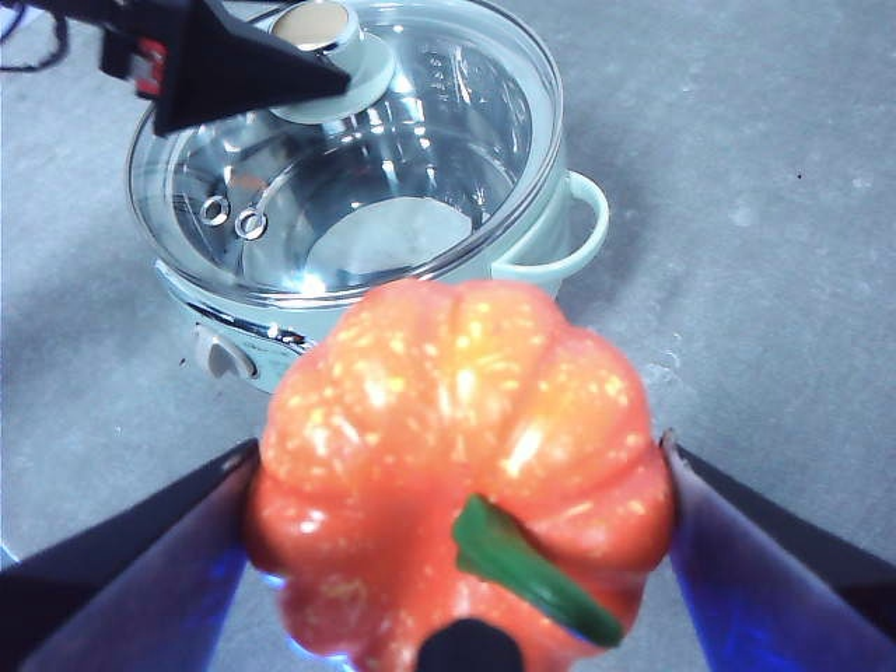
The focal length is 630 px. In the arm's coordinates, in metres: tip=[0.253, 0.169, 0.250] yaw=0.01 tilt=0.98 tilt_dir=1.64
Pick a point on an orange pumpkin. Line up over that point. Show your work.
Orange pumpkin: pixel (462, 448)
Where the gripper would land: (458, 455)
Offset right in the image: about 0.003 m
Offset up in the image: about -0.012 m
Image right, in the arm's axes = (cos(yaw), sin(yaw)) = (cos(0.01), sin(0.01)) = (1.000, 0.010)
Image up, in the arm's axes = (-sin(yaw), cos(yaw)) = (-0.010, 1.000)
Move = offset right * image right + offset up * image up = 0.003 * (1.000, 0.010) + (-0.012) * (-0.010, 1.000) = (0.003, -0.012) m
New position = tip + move = (0.253, 0.169) + (0.003, -0.012) = (0.256, 0.157) m
Length of the move = sqrt(0.003^2 + (-0.012)^2) = 0.012 m
Already lined up (within 0.02 m)? 0.012 < 0.02, so yes
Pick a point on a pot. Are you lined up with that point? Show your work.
Pot: pixel (378, 168)
Where the gripper would land: (458, 455)
Offset right in the image: about -0.078 m
Offset up in the image: about 0.320 m
Image right, in the arm's axes = (cos(yaw), sin(yaw)) = (cos(0.01), sin(0.01)) = (1.000, 0.010)
Image up, in the arm's axes = (-sin(yaw), cos(yaw)) = (-0.010, 1.000)
Move = offset right * image right + offset up * image up = -0.078 * (1.000, 0.010) + 0.320 * (-0.010, 1.000) = (-0.081, 0.319) m
New position = tip + move = (0.253, 0.169) + (-0.081, 0.319) = (0.172, 0.488) m
Length of the move = sqrt((-0.081)^2 + 0.319^2) = 0.329 m
Lined up (within 0.02 m)? 0.329 >= 0.02, so no
